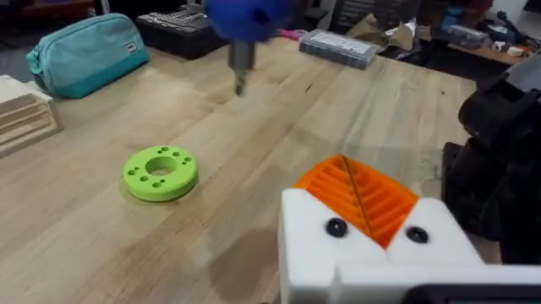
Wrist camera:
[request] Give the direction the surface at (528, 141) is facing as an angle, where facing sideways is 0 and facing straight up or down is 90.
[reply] 1°
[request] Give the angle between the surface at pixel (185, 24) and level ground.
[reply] 1°
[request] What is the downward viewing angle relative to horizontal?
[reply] 37°
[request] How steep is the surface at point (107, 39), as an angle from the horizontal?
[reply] 66°
